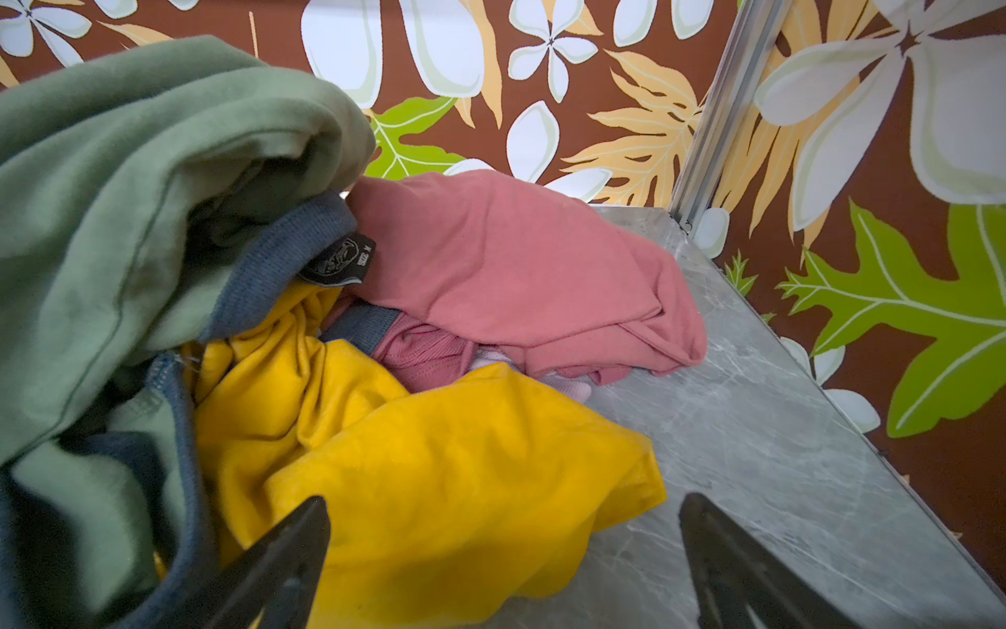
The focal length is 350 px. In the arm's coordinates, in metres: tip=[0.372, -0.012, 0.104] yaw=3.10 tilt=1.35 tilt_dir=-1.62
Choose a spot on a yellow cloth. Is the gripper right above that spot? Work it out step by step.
Yellow cloth: pixel (469, 479)
Going straight down, the gripper lands at: (493, 572)
Gap right in the image ≈ -0.009 m
Gap up in the image ≈ 0.026 m
Image right, in the arm's axes = (cos(yaw), sin(yaw)) = (cos(3.10), sin(3.10)) = (-0.999, 0.042)
Image up, in the arm's axes = (-sin(yaw), cos(yaw)) = (-0.042, -0.999)
Move = gap right × image right + gap up × image up = -0.009 × (-0.999, 0.042) + 0.026 × (-0.042, -0.999) = (0.008, -0.026) m
Target = tip + move = (0.372, -0.012) + (0.008, -0.026) = (0.380, -0.038) m
Length of the move = √(0.008² + (-0.026)²) = 0.027 m
Lined up (within 0.02 m)? 0.027 ≥ 0.02, so no
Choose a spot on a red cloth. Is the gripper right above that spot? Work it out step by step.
Red cloth: pixel (501, 260)
Going straight down, the gripper lands at: (493, 572)
Gap right in the image ≈ 0.003 m
Gap up in the image ≈ 0.155 m
Image right, in the arm's axes = (cos(yaw), sin(yaw)) = (cos(3.10), sin(3.10)) = (-0.999, 0.042)
Image up, in the arm's axes = (-sin(yaw), cos(yaw)) = (-0.042, -0.999)
Move = gap right × image right + gap up × image up = 0.003 × (-0.999, 0.042) + 0.155 × (-0.042, -0.999) = (-0.010, -0.155) m
Target = tip + move = (0.372, -0.012) + (-0.010, -0.155) = (0.362, -0.167) m
Length of the move = √((-0.010)² + (-0.155)²) = 0.155 m
Lined up (within 0.02 m)? 0.155 ≥ 0.02, so no
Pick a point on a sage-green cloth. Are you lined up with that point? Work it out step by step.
Sage-green cloth: pixel (165, 145)
Going straight down, the gripper lands at: (493, 572)
Gap right in the image ≈ -0.084 m
Gap up in the image ≈ 0.051 m
Image right, in the arm's axes = (cos(yaw), sin(yaw)) = (cos(3.10), sin(3.10)) = (-0.999, 0.042)
Image up, in the arm's axes = (-sin(yaw), cos(yaw)) = (-0.042, -0.999)
Move = gap right × image right + gap up × image up = -0.084 × (-0.999, 0.042) + 0.051 × (-0.042, -0.999) = (0.082, -0.054) m
Target = tip + move = (0.372, -0.012) + (0.082, -0.054) = (0.454, -0.066) m
Length of the move = √(0.082² + (-0.054)²) = 0.098 m
Lined up (within 0.02 m)? 0.098 ≥ 0.02, so no
